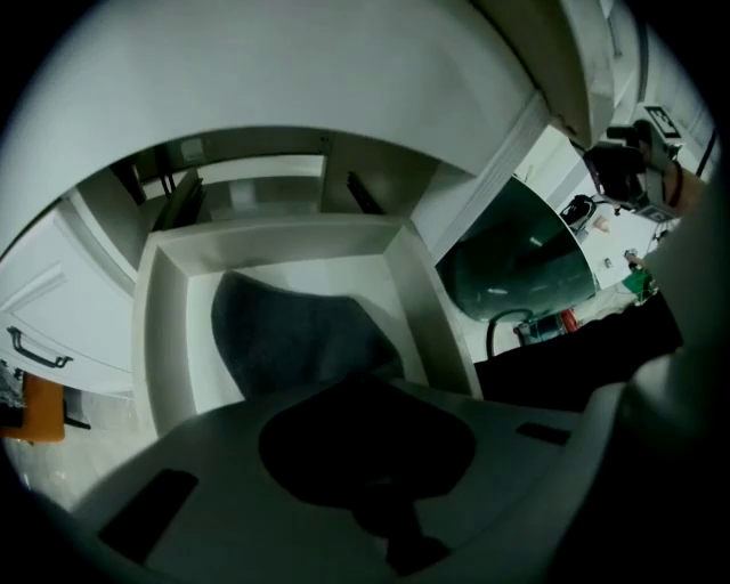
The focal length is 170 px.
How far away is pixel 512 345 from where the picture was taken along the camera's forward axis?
1169 millimetres

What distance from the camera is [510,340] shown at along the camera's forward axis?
46.32 inches
